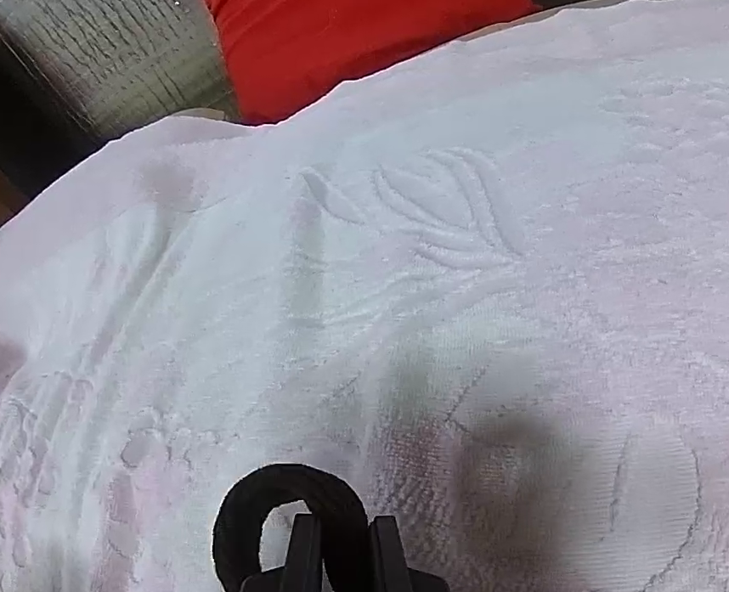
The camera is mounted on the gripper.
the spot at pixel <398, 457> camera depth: 6.8 inches
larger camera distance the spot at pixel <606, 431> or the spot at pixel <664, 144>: The spot at pixel <664, 144>
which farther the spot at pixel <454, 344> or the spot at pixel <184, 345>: The spot at pixel <184, 345>
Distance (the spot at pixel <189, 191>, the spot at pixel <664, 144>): 15.6 inches
